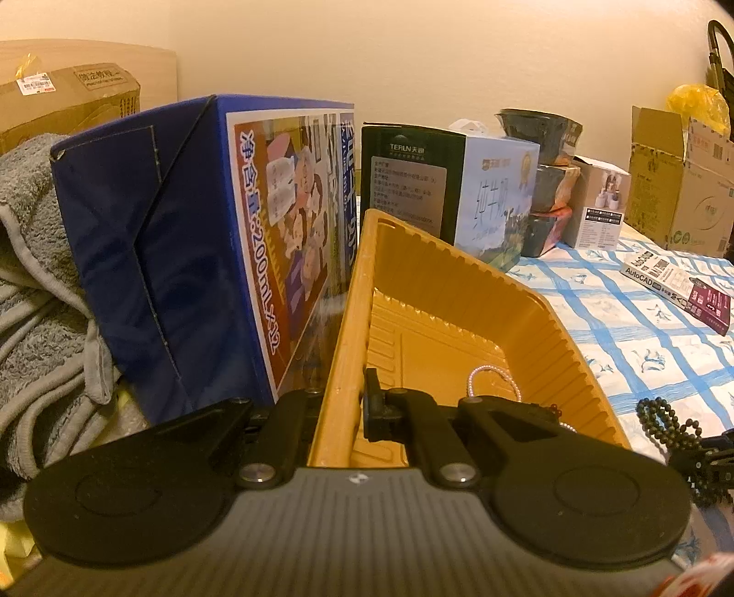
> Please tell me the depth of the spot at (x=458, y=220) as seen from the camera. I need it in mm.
302
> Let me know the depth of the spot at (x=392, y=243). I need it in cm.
28.8
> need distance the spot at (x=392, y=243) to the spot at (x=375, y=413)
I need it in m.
0.209
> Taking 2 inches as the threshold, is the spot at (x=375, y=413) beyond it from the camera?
yes
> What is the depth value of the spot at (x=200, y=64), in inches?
37.2
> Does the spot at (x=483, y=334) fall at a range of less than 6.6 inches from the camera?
no
